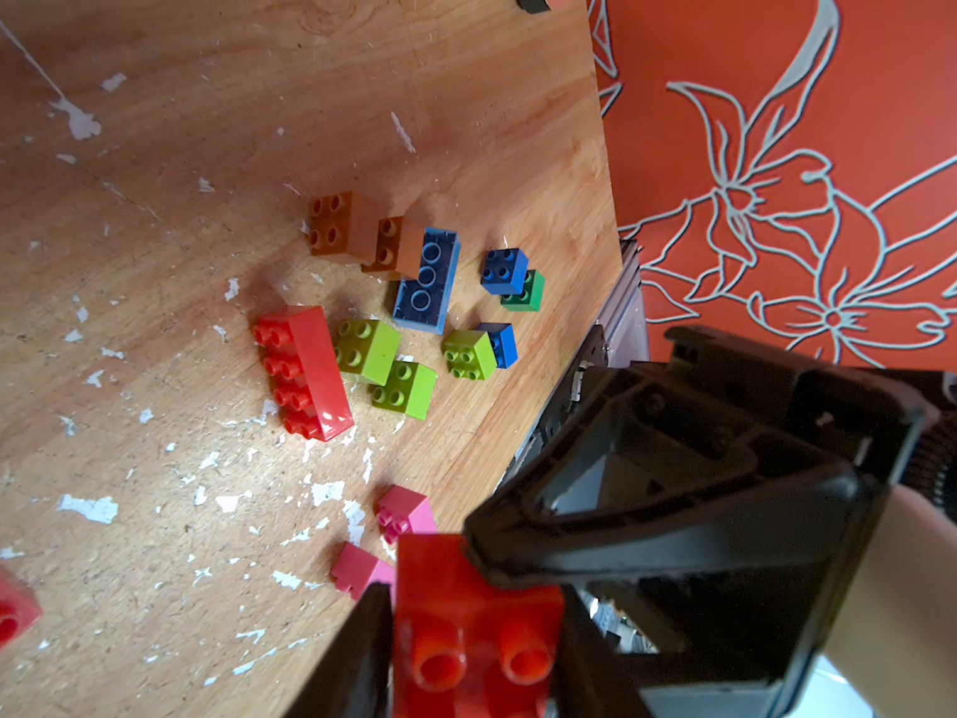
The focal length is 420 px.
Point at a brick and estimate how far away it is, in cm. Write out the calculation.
Location: (467, 651)
Opposite edges: (394, 642), (557, 648)
Size in the image = √((557 - 394)² + (648 - 642)²) = 163 px
Physical size ≈ 3.0 cm
Distance from the camera = focal length · physical size / size in the image = 420 · 3.0 / 163 = 7.7 cm
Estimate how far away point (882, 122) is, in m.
0.492
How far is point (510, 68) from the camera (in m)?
0.381
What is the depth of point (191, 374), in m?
0.194
